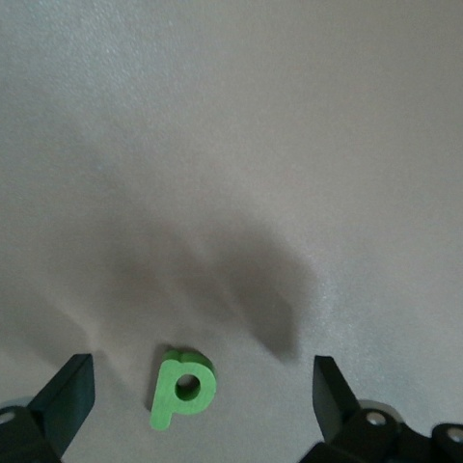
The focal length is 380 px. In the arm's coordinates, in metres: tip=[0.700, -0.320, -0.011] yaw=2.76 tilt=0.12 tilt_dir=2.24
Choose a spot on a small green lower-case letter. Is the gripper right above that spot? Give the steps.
Small green lower-case letter: pixel (173, 397)
Where the gripper would land: (203, 376)
Offset right in the image ~ -0.013 m
Offset up in the image ~ -0.003 m
Image right, in the arm's axes = (cos(yaw), sin(yaw)) = (cos(2.76), sin(2.76)) = (-0.928, 0.372)
Image up, in the arm's axes = (-sin(yaw), cos(yaw)) = (-0.372, -0.928)
Move = offset right * image right + offset up * image up = -0.013 * (-0.928, 0.372) + (-0.003) * (-0.372, -0.928) = (0.013, -0.002) m
Goal = tip + move = (0.700, -0.320) + (0.013, -0.002) = (0.713, -0.322) m
Length of the move = sqrt(0.013**2 + (-0.002)**2) = 0.013 m
Lined up (within 0.02 m)? 0.013 < 0.02, so yes
